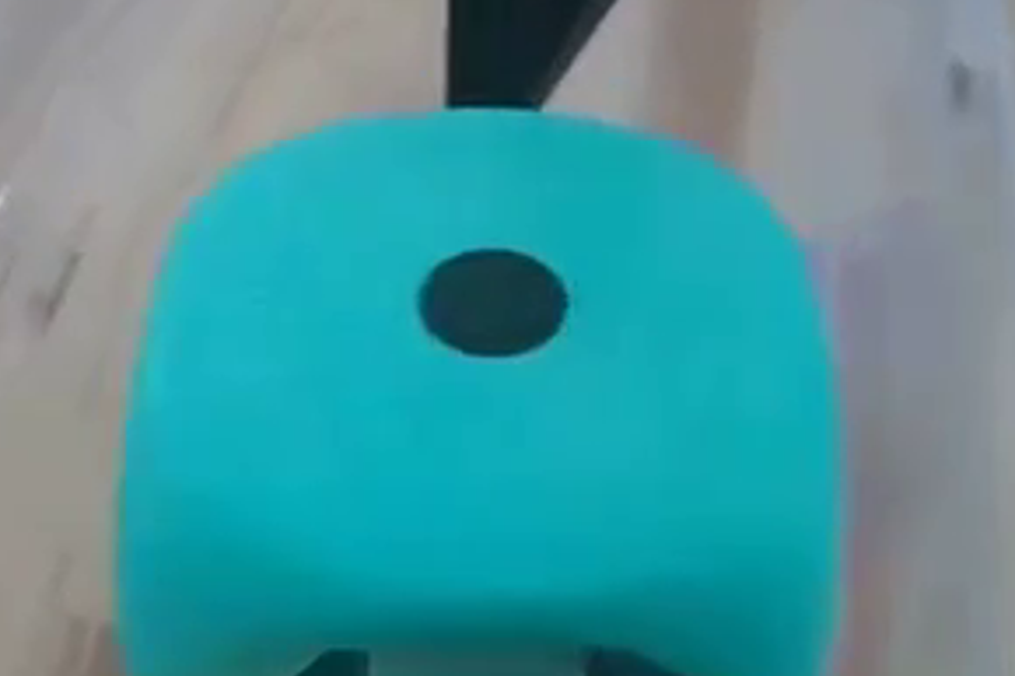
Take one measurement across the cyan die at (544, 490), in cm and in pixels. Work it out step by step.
Real size ~ 7.6 cm
Edge pixels: (120, 490), (841, 490)
Apparent size = 841 - 120 = 721 px
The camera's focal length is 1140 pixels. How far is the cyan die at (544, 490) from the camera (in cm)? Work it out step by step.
Depth = focal length * real size / apparent size = 1140 * 7.6 / 721 = 12.0 cm
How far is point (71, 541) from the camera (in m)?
0.31
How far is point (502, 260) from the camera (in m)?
0.13
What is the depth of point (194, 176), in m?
0.39
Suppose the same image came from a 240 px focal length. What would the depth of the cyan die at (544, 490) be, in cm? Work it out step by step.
Depth = focal length * real size / apparent size = 240 * 7.6 / 721 = 2.5 cm
